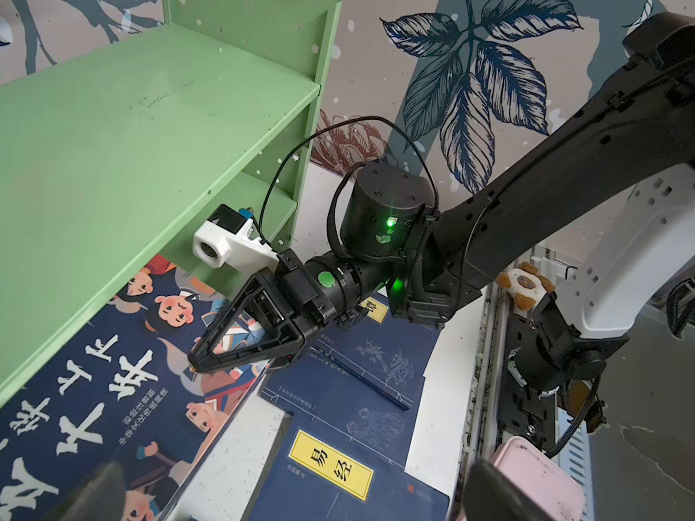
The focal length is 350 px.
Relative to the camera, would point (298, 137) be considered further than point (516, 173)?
Yes

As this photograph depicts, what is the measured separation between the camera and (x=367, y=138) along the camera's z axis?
779mm

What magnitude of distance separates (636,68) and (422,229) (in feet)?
0.541

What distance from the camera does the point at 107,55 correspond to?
314mm

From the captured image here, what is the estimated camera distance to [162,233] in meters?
0.200

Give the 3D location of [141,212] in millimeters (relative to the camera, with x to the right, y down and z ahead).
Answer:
(-128, -28, 205)

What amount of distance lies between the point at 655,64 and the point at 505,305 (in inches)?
17.17

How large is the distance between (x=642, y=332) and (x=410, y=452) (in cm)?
50.9

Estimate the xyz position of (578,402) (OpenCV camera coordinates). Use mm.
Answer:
(324, 191, 563)

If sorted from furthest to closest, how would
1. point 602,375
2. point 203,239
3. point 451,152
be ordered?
point 451,152, point 602,375, point 203,239

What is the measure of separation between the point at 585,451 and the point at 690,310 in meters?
0.393

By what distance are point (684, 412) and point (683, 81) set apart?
0.558 m

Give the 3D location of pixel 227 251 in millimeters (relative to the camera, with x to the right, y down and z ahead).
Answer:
(-111, -8, 315)

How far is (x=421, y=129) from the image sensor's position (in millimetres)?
729

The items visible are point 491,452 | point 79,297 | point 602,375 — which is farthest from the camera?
point 602,375

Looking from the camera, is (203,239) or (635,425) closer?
(203,239)

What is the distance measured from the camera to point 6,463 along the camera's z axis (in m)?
0.181

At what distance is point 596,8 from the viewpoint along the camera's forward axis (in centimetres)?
54.9

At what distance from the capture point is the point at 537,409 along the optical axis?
20.57 inches

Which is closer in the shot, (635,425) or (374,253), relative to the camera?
(374,253)

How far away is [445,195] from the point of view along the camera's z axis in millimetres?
796

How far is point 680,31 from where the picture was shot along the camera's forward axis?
10.27 inches

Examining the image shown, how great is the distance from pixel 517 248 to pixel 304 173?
0.851 feet
